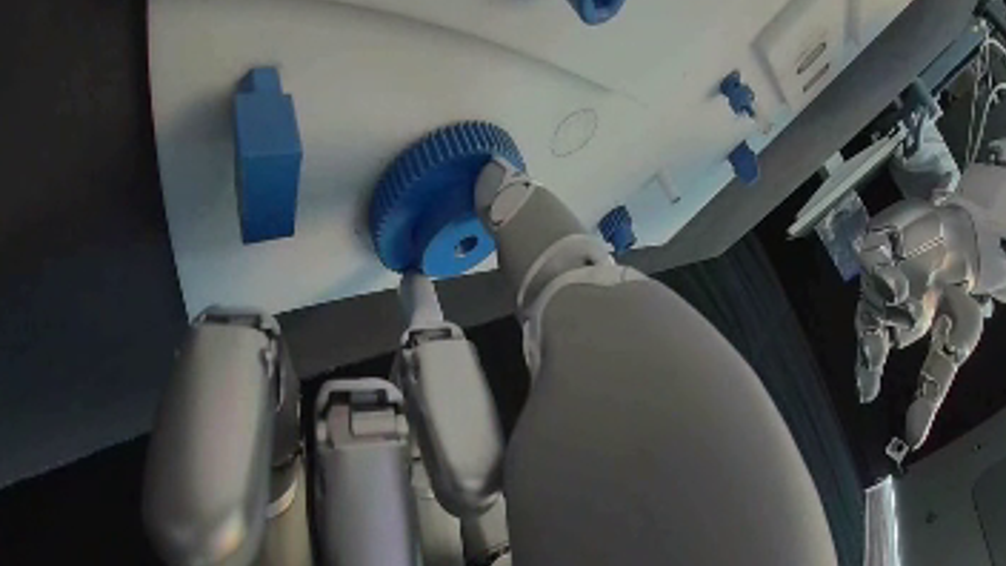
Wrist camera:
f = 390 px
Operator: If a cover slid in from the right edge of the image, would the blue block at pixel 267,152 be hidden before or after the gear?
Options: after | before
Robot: after
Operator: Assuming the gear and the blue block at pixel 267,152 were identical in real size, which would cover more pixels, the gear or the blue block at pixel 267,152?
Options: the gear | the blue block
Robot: the blue block
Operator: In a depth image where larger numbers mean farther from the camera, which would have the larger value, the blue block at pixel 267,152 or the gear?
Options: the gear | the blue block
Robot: the gear
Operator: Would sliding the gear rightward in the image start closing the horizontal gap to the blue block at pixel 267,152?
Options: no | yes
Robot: no
